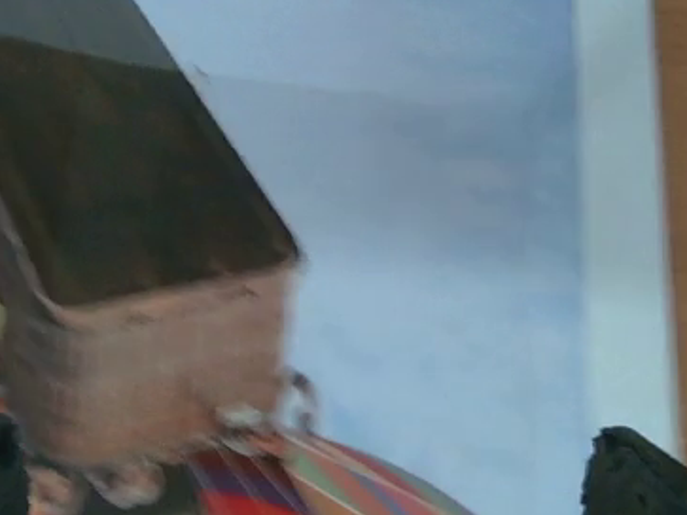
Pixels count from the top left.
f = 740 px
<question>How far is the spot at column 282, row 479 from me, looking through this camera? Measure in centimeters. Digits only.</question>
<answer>22</answer>
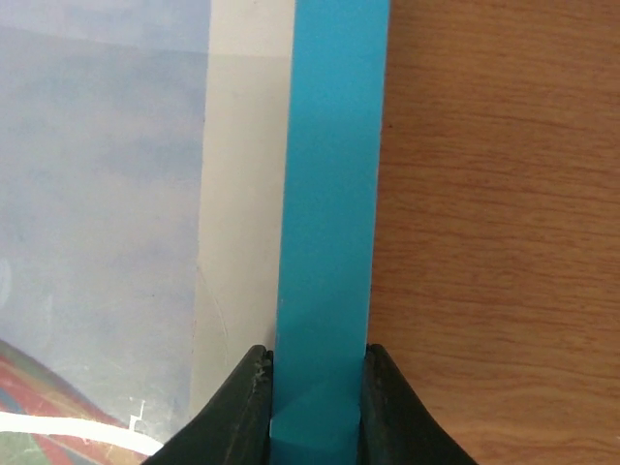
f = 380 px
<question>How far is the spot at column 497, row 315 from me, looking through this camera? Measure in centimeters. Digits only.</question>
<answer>11</answer>
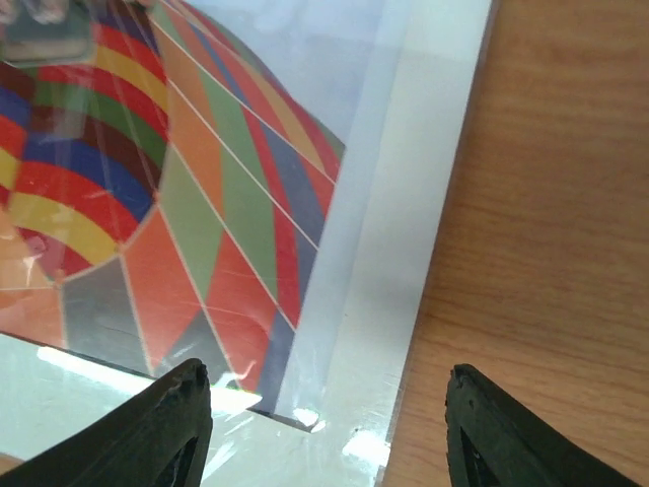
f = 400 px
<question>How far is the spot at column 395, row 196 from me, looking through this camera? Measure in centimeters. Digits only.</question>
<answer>14</answer>
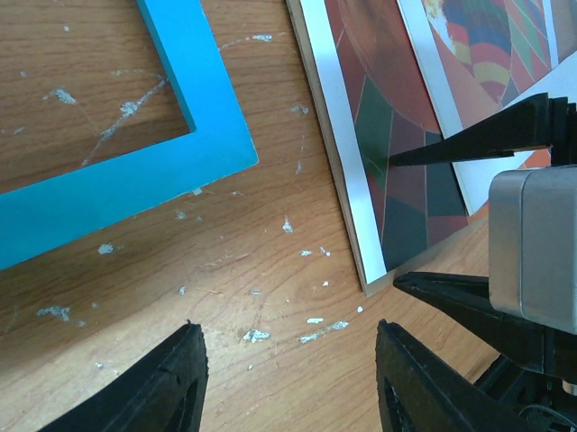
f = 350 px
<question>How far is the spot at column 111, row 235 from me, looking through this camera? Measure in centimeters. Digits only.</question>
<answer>13</answer>
